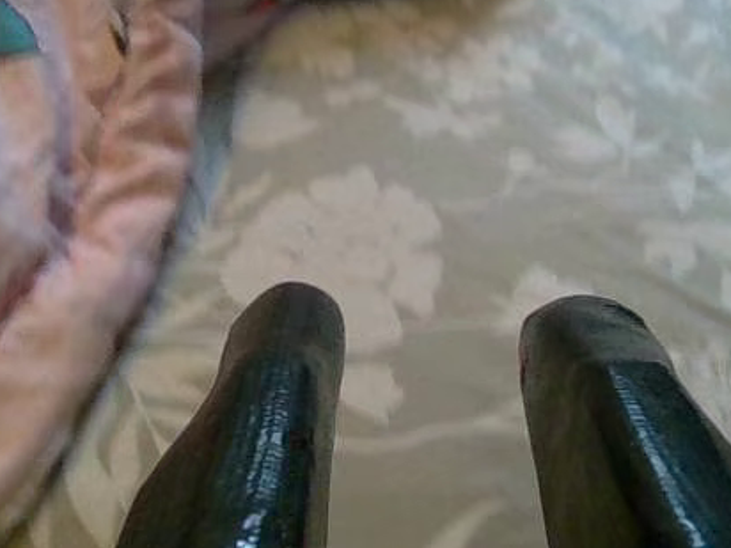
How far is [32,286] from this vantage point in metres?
0.273

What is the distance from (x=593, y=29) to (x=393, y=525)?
348 mm

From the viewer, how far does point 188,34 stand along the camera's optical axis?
1.120ft

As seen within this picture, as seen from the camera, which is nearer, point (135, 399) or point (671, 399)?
point (671, 399)

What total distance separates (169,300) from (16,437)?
84mm

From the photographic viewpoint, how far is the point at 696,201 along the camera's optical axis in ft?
1.188

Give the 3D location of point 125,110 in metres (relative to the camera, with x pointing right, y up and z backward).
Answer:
(-0.107, 0.072, -0.321)

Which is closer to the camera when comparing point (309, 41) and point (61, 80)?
point (61, 80)

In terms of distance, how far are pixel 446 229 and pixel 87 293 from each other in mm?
161

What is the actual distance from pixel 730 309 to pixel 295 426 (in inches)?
11.91

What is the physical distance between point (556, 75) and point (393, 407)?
0.246m

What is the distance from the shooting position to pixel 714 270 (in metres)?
0.332

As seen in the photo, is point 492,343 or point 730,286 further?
point 730,286

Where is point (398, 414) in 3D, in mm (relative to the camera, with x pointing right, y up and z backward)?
(13, -55, -276)

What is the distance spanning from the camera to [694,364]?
0.297 m

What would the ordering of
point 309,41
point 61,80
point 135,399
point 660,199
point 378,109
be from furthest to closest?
1. point 309,41
2. point 378,109
3. point 660,199
4. point 61,80
5. point 135,399

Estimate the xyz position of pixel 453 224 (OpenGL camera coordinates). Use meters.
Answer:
(0.042, 0.023, -0.342)

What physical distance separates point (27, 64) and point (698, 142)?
343 millimetres

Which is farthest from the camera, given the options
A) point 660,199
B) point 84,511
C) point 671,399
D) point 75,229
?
point 660,199

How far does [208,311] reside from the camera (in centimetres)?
30.2

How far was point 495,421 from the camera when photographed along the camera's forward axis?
0.277 metres

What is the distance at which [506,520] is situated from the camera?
0.839 ft

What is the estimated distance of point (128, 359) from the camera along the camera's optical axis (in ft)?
0.932
